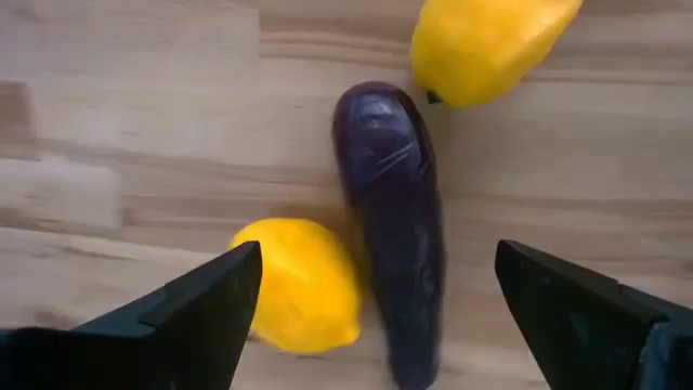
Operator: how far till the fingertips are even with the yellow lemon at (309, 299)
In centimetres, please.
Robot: 2.7 centimetres
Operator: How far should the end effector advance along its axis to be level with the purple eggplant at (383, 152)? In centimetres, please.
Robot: 3.7 centimetres
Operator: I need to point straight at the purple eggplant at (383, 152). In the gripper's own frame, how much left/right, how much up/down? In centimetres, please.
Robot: 0.1 centimetres right; 2.4 centimetres up
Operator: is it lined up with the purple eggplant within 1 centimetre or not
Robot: no
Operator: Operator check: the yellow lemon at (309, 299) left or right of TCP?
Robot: left
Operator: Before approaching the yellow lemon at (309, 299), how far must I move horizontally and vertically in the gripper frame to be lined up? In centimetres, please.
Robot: 2.9 centimetres left; 3.7 centimetres down
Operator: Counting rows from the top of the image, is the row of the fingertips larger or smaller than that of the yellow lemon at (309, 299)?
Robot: smaller
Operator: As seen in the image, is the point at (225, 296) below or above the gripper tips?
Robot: below
